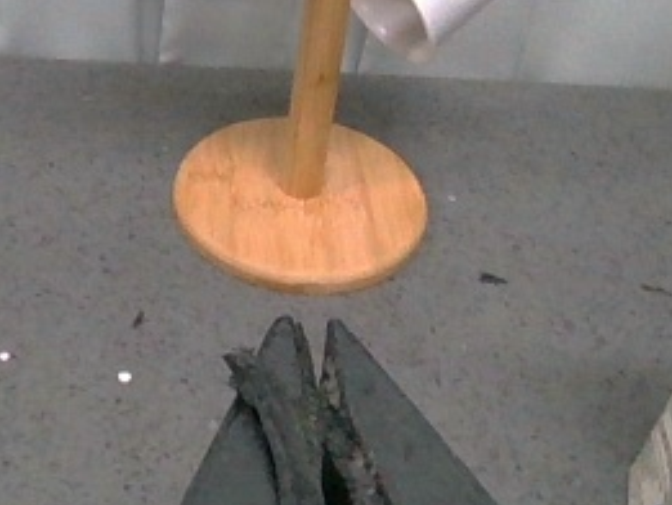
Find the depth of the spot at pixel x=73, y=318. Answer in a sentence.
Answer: The estimated depth of the spot at pixel x=73, y=318 from the camera is 46.1cm.
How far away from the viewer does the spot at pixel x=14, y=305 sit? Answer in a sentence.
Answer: The depth of the spot at pixel x=14, y=305 is 46.1cm.
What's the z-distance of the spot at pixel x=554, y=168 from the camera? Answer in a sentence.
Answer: The spot at pixel x=554, y=168 has a depth from the camera of 60.5cm.
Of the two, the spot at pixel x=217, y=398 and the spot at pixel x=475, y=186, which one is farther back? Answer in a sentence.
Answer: Comparing how far the spot at pixel x=217, y=398 and the spot at pixel x=475, y=186 are from the camera, the farther is the spot at pixel x=475, y=186.
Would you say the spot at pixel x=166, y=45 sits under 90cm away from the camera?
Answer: Yes.
